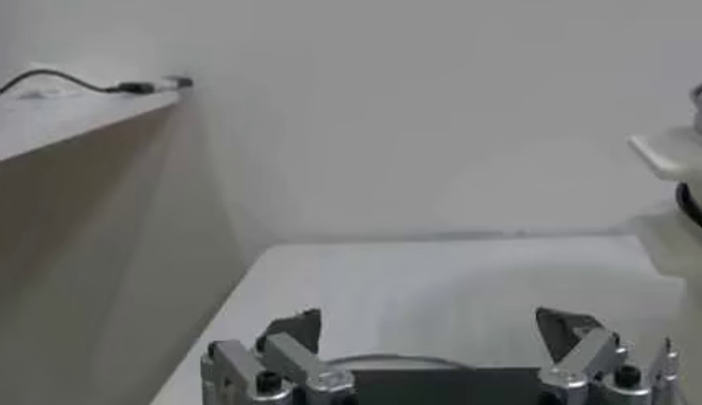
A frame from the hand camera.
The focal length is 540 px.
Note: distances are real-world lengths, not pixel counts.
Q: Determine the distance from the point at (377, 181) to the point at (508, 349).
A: 11.8 inches
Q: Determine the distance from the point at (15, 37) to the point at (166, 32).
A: 8.0 inches
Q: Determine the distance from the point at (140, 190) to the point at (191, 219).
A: 3.1 inches
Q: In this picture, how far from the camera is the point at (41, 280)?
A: 33.1 inches
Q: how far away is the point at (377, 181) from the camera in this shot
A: 27.5 inches
